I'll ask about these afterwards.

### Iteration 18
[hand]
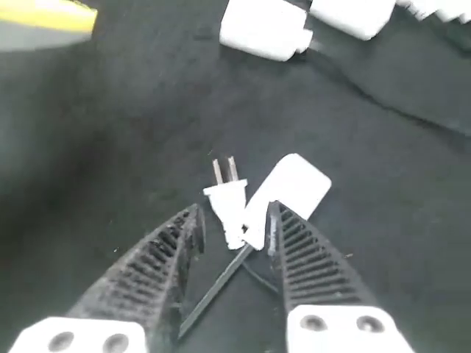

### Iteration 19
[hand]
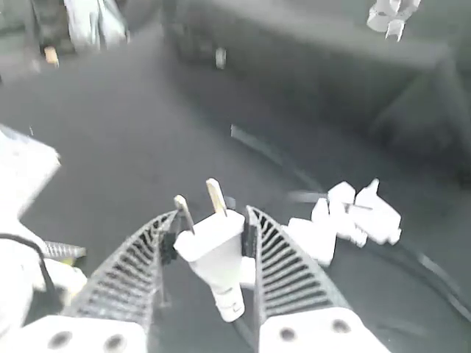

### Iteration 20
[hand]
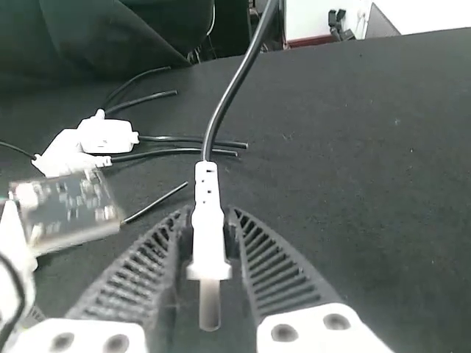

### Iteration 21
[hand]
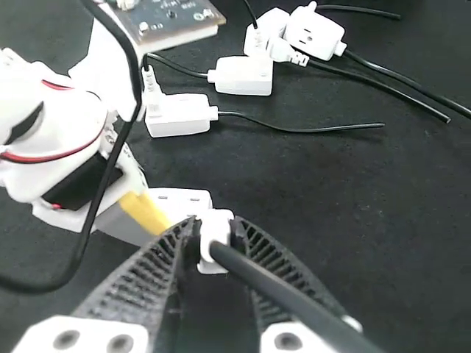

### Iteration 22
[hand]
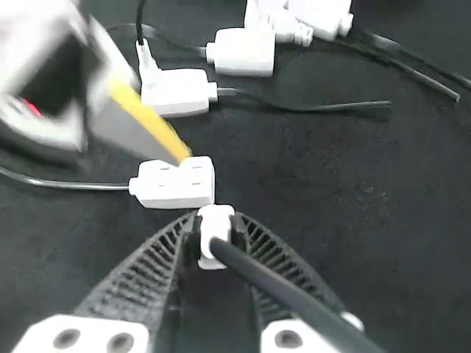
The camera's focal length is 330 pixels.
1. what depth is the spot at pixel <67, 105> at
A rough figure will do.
13cm
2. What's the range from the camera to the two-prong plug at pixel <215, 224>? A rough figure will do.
13cm
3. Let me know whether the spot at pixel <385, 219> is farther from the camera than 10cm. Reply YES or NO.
YES
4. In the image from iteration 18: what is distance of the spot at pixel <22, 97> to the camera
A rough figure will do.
20cm
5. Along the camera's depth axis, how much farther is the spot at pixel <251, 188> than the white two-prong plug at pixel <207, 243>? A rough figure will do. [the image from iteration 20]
16cm
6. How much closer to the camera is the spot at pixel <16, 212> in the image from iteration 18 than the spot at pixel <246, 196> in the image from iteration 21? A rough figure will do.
5cm
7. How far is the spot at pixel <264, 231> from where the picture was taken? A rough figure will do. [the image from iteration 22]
12cm
